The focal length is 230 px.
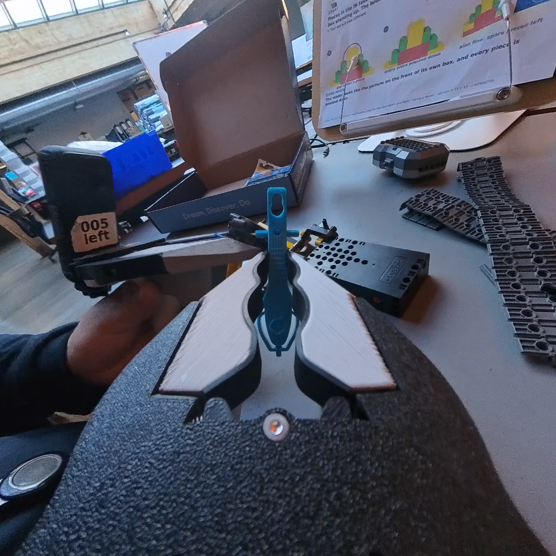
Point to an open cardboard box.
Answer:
(237, 126)

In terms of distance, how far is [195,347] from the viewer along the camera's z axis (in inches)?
2.94

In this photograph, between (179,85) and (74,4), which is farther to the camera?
(74,4)

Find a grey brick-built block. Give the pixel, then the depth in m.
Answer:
(409,156), 0.300 m

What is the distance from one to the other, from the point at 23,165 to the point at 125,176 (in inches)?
158.08

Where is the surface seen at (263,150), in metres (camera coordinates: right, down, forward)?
(-0.034, -0.307, 0.563)

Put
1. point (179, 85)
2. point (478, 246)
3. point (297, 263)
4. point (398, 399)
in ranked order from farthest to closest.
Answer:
1. point (179, 85)
2. point (478, 246)
3. point (297, 263)
4. point (398, 399)

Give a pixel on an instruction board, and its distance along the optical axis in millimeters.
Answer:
(421, 54), 303 millimeters

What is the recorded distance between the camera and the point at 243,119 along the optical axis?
560 millimetres

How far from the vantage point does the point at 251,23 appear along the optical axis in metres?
0.48

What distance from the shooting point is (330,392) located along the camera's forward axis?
66mm

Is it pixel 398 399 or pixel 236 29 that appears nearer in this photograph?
pixel 398 399

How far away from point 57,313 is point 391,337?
2990 mm

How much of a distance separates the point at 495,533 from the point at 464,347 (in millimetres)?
152

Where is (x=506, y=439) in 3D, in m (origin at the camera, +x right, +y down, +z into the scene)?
(0.120, 0.085, 0.123)

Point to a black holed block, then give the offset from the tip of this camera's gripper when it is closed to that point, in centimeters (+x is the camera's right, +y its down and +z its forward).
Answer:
[373, 268], offset (8.5, 0.5, 5.5)

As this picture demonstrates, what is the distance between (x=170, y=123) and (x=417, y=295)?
3756 mm

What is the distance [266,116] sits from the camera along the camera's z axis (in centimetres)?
53.7

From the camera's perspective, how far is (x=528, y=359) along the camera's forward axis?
14.3cm

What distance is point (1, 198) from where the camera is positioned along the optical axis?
3.40 meters

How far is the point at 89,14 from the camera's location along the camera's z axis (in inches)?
194.55
